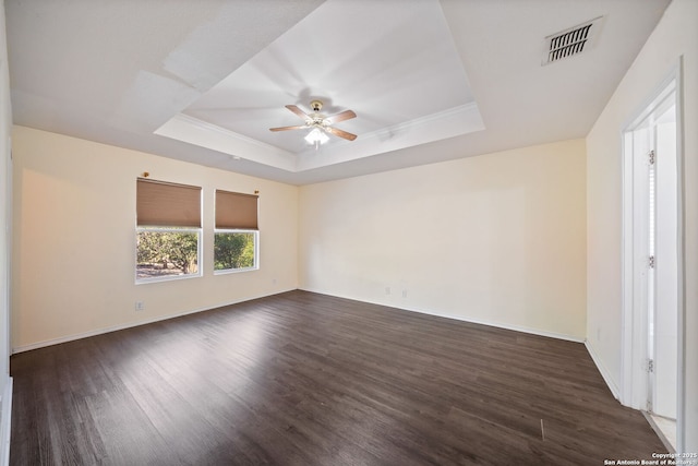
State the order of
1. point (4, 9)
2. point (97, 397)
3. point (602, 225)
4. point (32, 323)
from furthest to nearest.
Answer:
point (32, 323), point (602, 225), point (97, 397), point (4, 9)

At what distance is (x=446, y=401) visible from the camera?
6.56 ft

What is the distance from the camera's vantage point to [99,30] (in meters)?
1.52

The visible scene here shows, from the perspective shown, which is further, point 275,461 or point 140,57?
point 140,57

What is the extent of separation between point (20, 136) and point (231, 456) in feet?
13.3

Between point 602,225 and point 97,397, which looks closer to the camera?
point 97,397

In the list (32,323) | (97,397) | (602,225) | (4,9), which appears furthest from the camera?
(32,323)

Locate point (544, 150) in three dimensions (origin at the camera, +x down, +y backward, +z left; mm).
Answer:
(-1086, -3279, -2566)

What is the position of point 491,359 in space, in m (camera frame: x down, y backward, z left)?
(1.35, -2.67, -1.52)

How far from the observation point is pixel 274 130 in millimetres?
2857

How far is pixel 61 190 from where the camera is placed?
10.1 feet

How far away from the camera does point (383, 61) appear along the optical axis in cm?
215

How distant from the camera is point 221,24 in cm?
147

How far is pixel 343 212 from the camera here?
532cm

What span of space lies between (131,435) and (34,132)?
3558 millimetres

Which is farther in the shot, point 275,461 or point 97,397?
point 97,397

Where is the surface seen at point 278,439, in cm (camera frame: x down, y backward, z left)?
(134, -163, 46)

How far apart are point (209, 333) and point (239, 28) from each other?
3399 millimetres

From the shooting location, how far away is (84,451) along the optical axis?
1531mm

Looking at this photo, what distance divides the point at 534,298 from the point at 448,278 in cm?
111

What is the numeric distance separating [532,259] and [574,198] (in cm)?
89

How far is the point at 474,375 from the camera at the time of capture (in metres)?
2.36

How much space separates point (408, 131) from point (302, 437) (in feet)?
11.2
